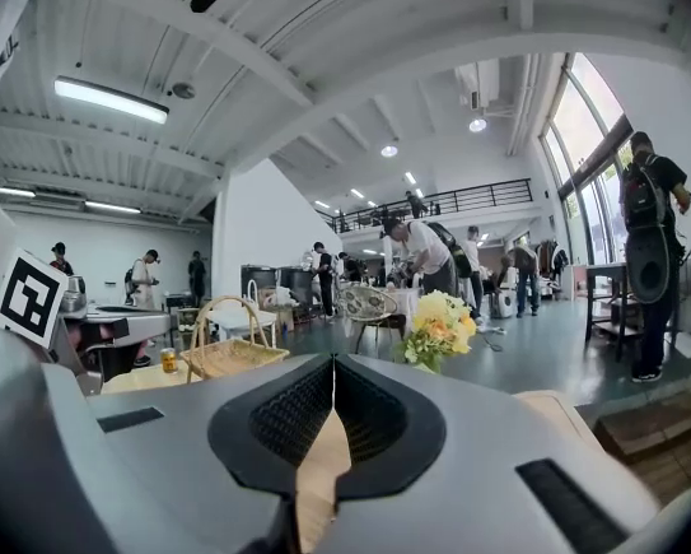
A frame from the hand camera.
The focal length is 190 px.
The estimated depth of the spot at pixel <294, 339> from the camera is 254.6 centimetres.
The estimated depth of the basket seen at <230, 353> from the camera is 40.1 centimetres.
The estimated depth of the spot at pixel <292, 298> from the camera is 249.0 centimetres.
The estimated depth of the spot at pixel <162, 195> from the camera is 258.9 centimetres.
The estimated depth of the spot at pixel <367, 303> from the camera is 149.3 centimetres.
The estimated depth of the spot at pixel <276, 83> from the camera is 103.6 centimetres.
